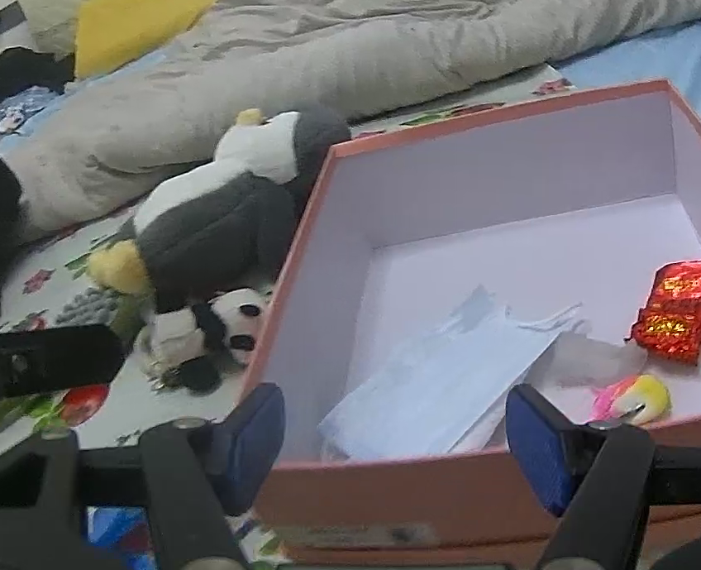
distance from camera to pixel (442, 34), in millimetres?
773
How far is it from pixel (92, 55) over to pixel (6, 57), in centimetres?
43.5
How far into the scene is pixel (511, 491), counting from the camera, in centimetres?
26.6
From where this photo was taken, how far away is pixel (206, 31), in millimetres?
1238
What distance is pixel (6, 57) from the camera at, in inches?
71.4
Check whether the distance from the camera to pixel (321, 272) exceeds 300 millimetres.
yes
